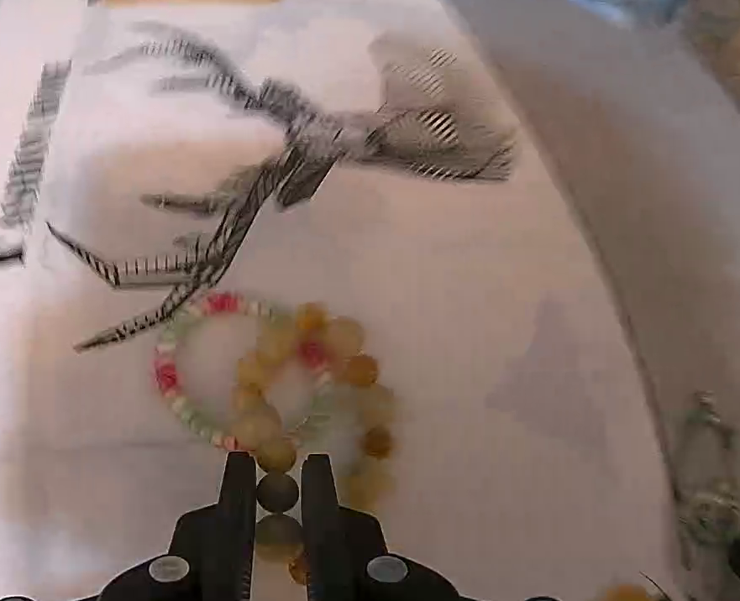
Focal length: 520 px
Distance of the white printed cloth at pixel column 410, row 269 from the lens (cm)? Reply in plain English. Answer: The white printed cloth at pixel column 410, row 269 has a depth from the camera of 18.8 cm.
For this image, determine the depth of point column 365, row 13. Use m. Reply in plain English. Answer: The estimated depth of point column 365, row 13 from the camera is 0.287 m.
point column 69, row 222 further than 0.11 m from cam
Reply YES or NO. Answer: YES.
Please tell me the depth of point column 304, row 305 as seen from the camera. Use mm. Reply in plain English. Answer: Relative to the camera, point column 304, row 305 sits at a depth of 168 mm.
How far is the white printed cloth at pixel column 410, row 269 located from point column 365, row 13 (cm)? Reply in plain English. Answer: distance from the white printed cloth at pixel column 410, row 269 to point column 365, row 13 is roughly 19.5 cm
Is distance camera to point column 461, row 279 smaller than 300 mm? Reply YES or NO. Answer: YES.
